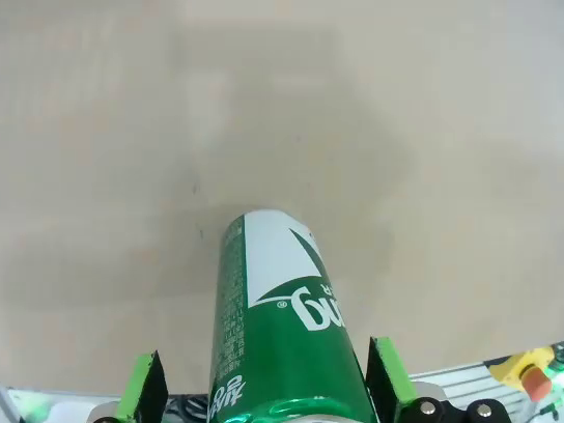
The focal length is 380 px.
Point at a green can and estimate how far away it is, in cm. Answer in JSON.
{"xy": [290, 417], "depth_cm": 8.8}
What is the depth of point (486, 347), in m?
0.252
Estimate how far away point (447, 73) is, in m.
0.166
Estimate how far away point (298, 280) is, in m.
0.136
